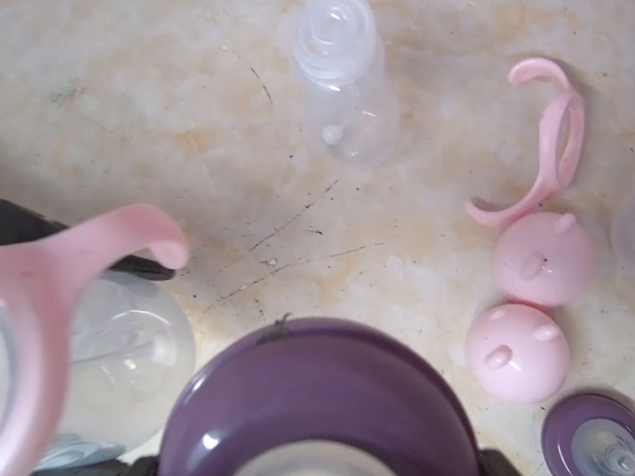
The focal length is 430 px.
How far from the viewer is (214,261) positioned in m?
0.395

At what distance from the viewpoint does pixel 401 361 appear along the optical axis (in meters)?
0.085

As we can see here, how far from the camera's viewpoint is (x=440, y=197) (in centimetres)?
37.0

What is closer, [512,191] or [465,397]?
[465,397]

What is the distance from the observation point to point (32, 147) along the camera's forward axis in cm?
46.9

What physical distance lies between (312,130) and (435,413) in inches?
13.80

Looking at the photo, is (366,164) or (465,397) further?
(366,164)

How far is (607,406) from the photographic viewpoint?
295mm

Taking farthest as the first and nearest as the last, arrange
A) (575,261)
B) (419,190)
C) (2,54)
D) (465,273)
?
(2,54)
(419,190)
(465,273)
(575,261)

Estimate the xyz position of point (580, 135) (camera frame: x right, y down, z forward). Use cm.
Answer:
(21.2, -7.7, 35.0)

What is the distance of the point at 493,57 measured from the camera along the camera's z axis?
1.283 feet

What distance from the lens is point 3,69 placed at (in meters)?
0.507

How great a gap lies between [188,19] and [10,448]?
462mm

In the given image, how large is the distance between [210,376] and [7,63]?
1.923ft

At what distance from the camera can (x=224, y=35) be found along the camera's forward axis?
1.492 ft

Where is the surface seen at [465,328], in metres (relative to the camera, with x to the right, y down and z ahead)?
(0.118, 0.067, 0.341)

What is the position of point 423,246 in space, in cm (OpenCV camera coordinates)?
(8.9, 0.7, 36.2)

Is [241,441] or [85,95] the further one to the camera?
[85,95]

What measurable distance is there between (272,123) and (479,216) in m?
0.208

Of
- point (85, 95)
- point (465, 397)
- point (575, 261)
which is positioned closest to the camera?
point (575, 261)

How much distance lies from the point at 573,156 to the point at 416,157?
12.3 cm

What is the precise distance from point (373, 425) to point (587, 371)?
313mm

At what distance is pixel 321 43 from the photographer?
271 millimetres
